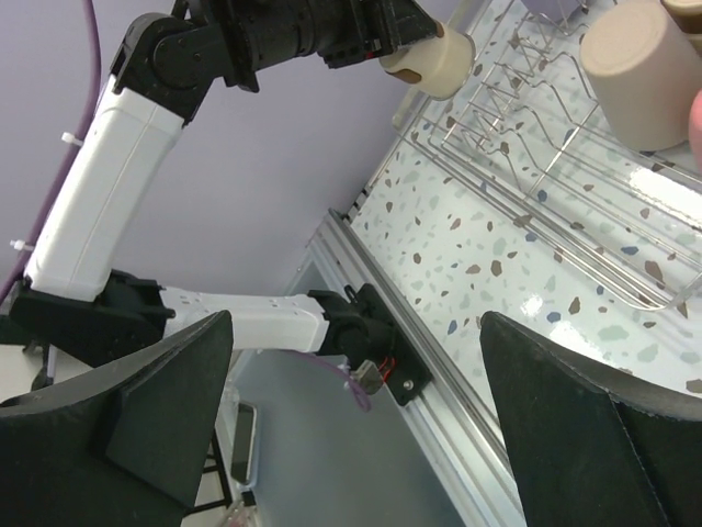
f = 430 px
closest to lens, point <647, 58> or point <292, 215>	point <647, 58>
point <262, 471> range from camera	84.9 centimetres
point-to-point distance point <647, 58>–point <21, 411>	39.8 centimetres
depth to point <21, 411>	6.5 centimetres
